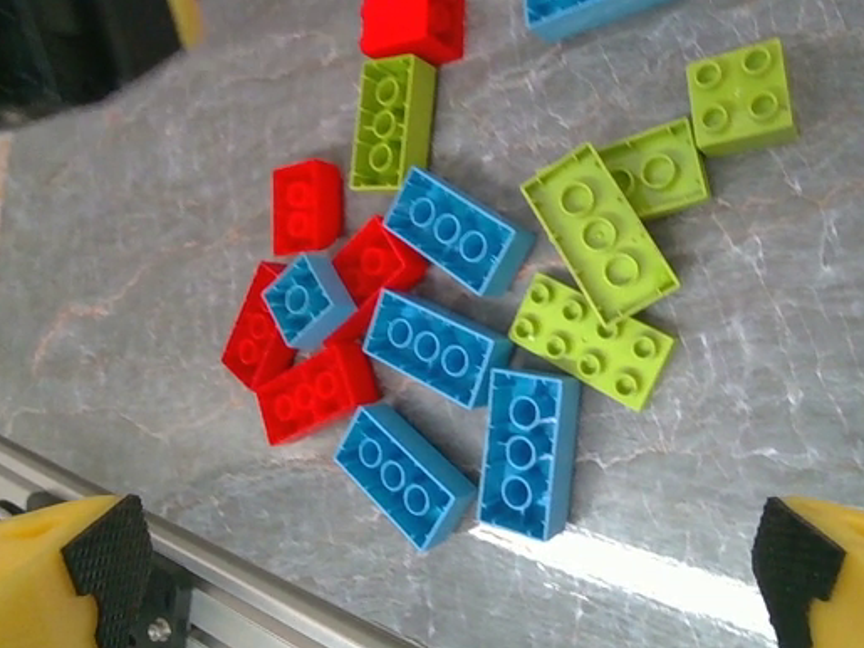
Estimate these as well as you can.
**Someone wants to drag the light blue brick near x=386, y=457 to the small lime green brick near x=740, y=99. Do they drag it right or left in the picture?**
right

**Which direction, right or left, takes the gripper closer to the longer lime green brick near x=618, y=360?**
right

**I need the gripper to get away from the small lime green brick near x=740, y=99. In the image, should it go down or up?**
down

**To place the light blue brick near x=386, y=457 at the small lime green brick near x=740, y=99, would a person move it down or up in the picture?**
up

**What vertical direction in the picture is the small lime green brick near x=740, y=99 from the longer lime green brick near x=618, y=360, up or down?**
up

